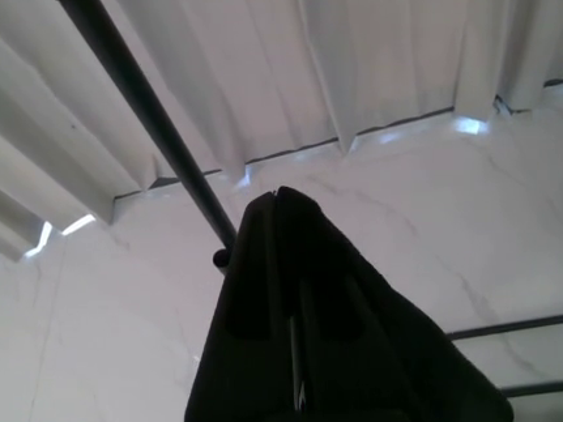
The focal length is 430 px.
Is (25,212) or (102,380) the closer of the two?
(102,380)

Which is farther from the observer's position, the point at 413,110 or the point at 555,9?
the point at 413,110

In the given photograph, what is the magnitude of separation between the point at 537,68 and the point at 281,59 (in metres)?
0.724

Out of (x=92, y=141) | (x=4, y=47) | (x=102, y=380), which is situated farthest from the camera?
(x=92, y=141)

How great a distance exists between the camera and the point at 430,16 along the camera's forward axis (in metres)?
1.165

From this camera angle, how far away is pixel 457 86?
1.375 meters

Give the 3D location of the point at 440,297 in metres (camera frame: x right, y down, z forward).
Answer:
(0.417, 0.228, 1.153)

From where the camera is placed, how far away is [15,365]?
1.325 metres

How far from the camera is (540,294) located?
1.105 meters

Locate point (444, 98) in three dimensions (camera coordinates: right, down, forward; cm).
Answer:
(52.3, -36.1, 142.4)

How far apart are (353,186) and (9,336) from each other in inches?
50.83

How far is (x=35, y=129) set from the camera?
1.282 meters

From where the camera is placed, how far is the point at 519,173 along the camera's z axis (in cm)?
129.4

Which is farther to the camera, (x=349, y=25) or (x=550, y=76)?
(x=550, y=76)

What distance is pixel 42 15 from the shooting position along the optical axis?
0.990m

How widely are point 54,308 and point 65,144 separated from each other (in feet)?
1.884

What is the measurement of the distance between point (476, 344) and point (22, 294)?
1.482 metres

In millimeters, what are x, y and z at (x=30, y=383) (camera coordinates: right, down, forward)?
(-804, 555, 1276)

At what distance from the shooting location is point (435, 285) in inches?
46.18

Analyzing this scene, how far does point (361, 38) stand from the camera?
1201 millimetres

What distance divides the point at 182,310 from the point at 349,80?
0.873 m

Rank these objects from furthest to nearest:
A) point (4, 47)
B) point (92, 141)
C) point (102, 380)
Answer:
point (92, 141) → point (102, 380) → point (4, 47)

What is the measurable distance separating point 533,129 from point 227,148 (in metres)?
0.944
